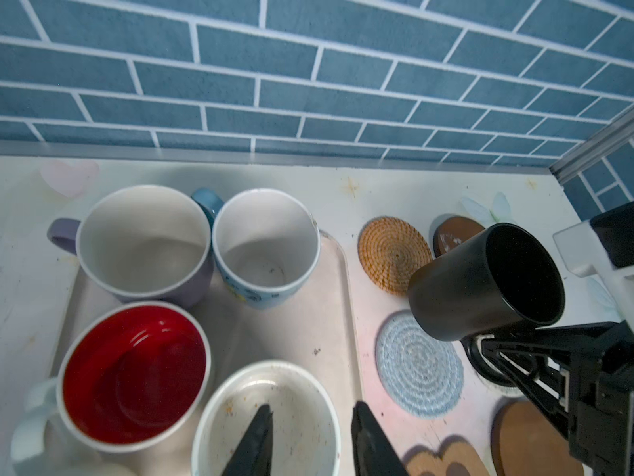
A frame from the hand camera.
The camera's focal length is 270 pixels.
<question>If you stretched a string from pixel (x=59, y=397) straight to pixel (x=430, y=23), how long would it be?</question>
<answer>42.9 centimetres</answer>
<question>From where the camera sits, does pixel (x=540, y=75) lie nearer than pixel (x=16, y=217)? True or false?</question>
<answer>False</answer>
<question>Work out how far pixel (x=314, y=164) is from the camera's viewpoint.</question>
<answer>41.4 centimetres</answer>
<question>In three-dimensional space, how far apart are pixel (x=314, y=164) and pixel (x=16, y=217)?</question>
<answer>34.2 centimetres</answer>
